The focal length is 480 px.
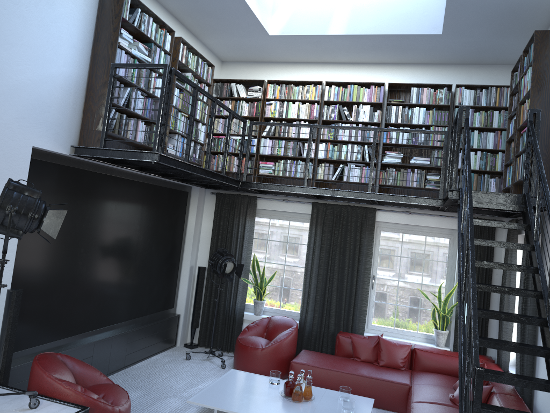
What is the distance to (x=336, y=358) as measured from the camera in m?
6.08

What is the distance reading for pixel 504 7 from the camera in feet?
16.5

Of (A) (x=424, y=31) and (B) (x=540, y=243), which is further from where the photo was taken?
(A) (x=424, y=31)

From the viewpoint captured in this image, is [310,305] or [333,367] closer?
[333,367]

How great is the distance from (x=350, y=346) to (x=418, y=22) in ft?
13.9

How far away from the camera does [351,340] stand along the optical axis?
6.24 meters

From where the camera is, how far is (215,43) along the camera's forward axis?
7023mm

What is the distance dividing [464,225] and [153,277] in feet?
13.8

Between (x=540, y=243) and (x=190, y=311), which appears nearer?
(x=540, y=243)

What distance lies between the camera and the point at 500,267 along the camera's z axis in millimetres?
3817

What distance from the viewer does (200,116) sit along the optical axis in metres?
6.58

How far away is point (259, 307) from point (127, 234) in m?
2.36

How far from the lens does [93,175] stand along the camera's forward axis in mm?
5150

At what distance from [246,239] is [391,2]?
385 cm

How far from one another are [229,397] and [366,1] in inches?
196

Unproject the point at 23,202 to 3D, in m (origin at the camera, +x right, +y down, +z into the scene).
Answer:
(-1.68, 0.10, 3.19)

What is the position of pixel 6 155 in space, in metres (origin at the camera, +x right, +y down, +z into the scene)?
(-2.20, -0.26, 3.90)

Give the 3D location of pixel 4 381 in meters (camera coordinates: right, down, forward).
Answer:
(-2.16, 1.55, 3.80)

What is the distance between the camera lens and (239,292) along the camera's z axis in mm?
7152

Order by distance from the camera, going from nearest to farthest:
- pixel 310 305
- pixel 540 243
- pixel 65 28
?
pixel 65 28, pixel 540 243, pixel 310 305

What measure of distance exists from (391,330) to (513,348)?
360cm

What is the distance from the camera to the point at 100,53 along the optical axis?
473 cm

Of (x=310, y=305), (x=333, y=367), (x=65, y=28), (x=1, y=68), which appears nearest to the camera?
(x=1, y=68)
